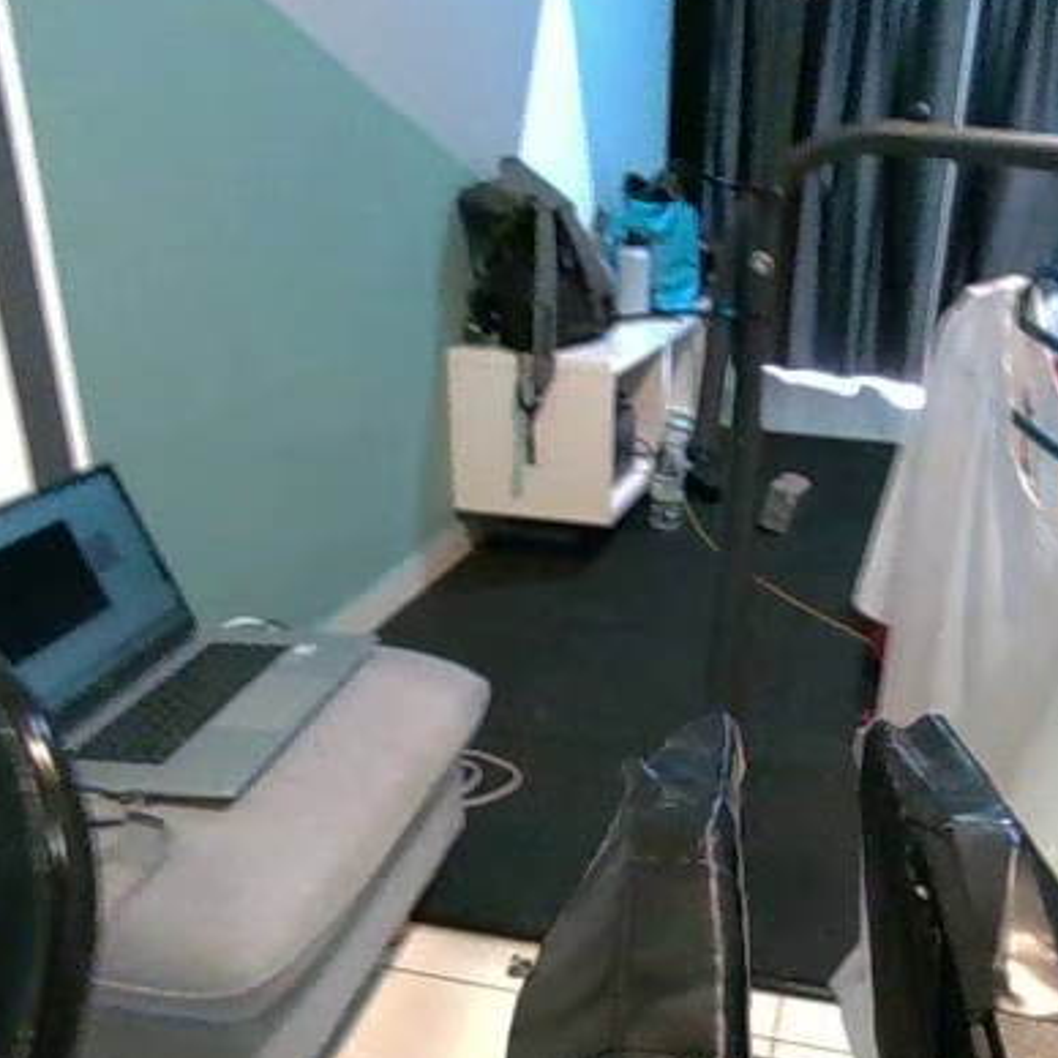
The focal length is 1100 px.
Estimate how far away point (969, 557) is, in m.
0.695
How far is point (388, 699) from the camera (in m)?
1.127
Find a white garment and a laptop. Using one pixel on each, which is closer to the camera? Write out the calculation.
White garment: pixel (1029, 595), depth ≈ 63.3 cm
Laptop: pixel (175, 713), depth ≈ 106.5 cm
Depths: 63.3 < 106.5
Closer to the camera: white garment
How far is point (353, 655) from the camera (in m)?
1.189
